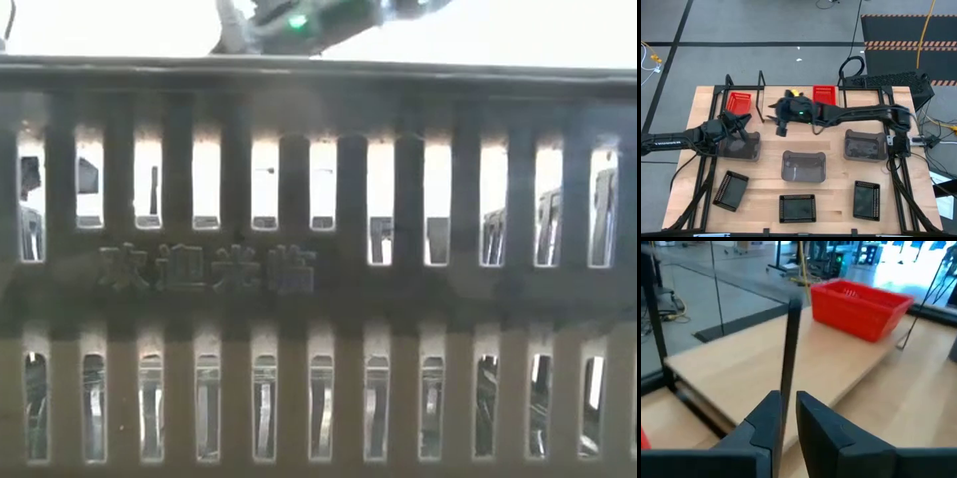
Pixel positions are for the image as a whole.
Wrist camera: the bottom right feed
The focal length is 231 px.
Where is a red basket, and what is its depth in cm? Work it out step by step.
Position in the image: (858, 304)
Edges: (811, 299), (899, 321)
Apparent span = √((899 − 811)² + (321 − 299)²) = 91 px
Physical span ≈ 15.7 cm
Depth = focal length × physical span ÷ apparent span = 231 × 15.7 ÷ 91 = 39.9 cm
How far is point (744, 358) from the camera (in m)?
0.33
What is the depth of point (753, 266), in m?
5.05
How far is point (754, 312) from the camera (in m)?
3.11
